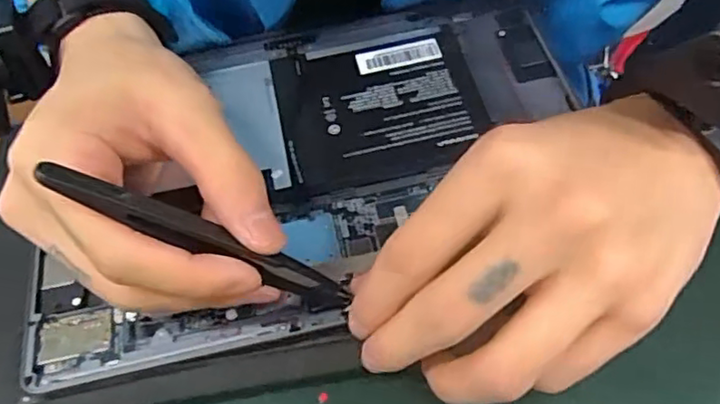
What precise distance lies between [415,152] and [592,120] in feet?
0.311

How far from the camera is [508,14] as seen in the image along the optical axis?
1.072 ft

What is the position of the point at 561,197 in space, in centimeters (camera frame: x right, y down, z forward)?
(5.8, -0.1, 17.6)

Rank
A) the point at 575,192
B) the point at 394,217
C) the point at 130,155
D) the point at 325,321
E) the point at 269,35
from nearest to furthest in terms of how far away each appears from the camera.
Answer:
the point at 575,192 < the point at 130,155 < the point at 325,321 < the point at 394,217 < the point at 269,35

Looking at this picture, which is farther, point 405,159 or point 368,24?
point 368,24

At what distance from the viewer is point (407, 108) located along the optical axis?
0.300 meters

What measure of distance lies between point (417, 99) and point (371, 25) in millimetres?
59

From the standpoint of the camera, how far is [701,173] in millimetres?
210

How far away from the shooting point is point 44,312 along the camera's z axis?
0.251 meters

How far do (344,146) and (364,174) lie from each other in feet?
0.061

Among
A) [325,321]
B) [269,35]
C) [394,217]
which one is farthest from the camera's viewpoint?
[269,35]

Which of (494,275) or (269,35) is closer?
(494,275)

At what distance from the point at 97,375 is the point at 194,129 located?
0.105 meters

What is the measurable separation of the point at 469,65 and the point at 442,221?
0.477 feet

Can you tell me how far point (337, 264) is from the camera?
256 millimetres

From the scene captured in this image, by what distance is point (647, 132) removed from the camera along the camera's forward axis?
0.207 metres

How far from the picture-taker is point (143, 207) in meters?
0.195

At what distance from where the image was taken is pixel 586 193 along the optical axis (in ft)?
0.573

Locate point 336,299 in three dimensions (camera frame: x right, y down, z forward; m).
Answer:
(-0.009, 0.039, 0.244)

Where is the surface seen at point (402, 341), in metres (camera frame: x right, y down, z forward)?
(0.014, 0.046, 0.202)

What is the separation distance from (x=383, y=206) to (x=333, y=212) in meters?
0.022

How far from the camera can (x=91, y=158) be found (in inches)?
7.77

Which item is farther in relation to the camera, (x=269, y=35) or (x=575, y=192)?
(x=269, y=35)
